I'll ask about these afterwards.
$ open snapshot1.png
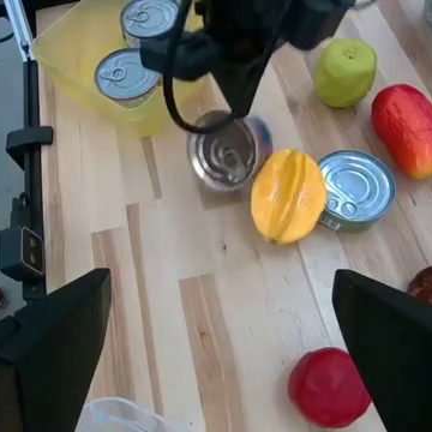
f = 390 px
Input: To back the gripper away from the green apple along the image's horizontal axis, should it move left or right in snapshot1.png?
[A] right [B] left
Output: B
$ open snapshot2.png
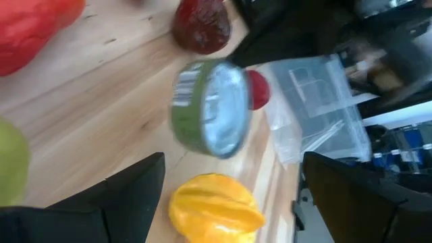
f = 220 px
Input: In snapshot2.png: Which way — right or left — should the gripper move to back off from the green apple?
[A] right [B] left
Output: A
